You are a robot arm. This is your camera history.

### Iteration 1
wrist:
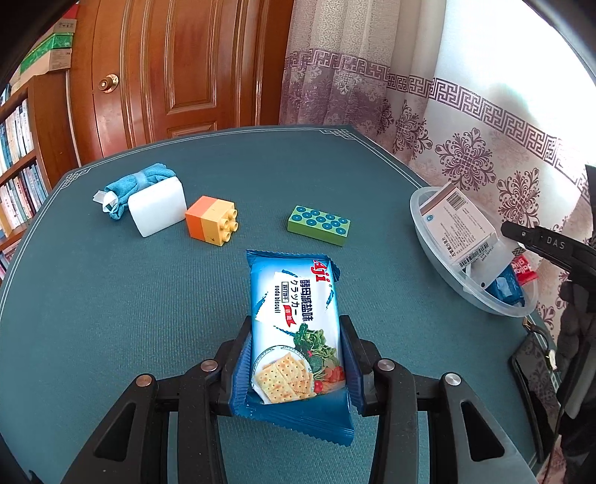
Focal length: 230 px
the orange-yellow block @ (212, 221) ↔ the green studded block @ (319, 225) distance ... 10 centimetres.

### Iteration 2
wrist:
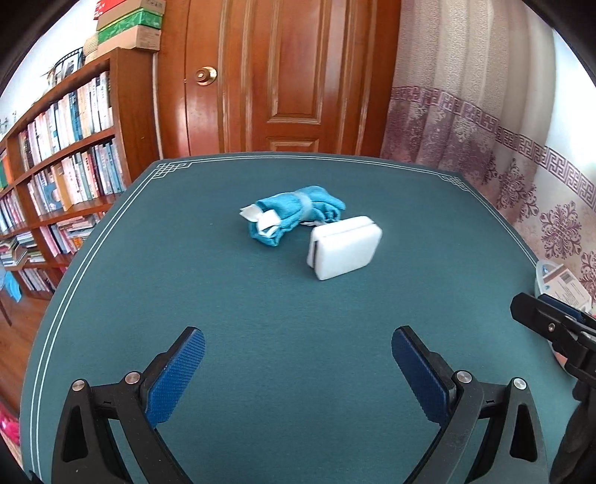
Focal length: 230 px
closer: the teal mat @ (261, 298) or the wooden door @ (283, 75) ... The teal mat.
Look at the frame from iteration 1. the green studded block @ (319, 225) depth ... 22 centimetres.
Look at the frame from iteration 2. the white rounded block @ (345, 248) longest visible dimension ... 7 centimetres.
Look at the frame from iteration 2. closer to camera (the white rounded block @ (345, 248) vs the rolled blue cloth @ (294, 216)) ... The white rounded block.
